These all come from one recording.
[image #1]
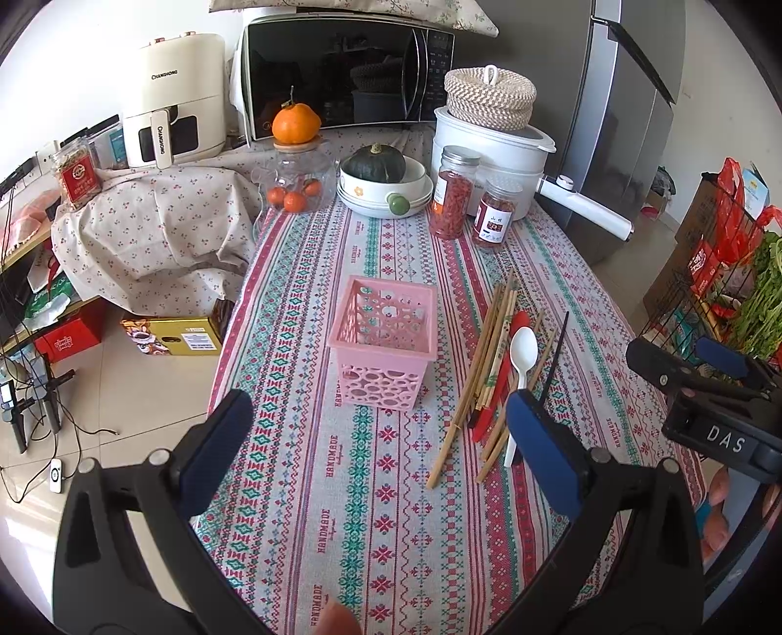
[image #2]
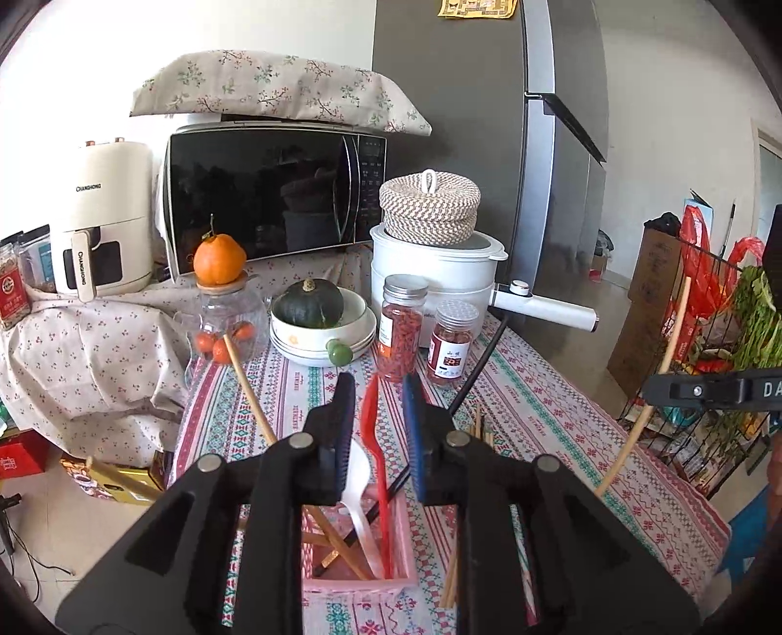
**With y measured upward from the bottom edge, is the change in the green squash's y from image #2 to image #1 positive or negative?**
positive

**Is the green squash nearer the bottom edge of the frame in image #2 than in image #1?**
yes

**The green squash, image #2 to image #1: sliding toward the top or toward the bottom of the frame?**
toward the top

